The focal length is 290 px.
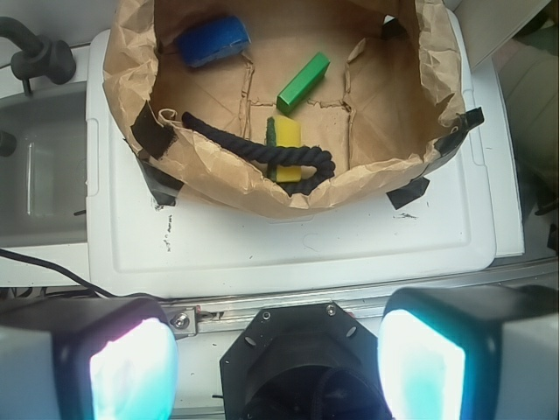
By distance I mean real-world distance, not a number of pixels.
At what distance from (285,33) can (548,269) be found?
38.2 cm

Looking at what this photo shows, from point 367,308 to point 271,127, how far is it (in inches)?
7.66

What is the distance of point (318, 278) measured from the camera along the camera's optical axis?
281 millimetres

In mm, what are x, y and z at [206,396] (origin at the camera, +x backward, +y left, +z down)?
(-277, 58, 180)

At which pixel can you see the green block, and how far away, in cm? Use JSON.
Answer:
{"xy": [304, 82], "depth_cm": 26.5}

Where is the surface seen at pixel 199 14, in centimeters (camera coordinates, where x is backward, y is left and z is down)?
(-26.0, 6.2, -18.8)

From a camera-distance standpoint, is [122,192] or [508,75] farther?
[508,75]

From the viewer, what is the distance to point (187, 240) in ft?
0.936

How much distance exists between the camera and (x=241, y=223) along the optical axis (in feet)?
0.938

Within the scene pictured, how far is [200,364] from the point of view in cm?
28.0

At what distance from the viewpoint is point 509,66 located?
409mm

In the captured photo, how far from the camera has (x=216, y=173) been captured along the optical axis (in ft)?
0.542

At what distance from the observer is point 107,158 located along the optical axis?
293 mm

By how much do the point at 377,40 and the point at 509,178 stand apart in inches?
7.89

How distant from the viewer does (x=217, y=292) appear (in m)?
0.281
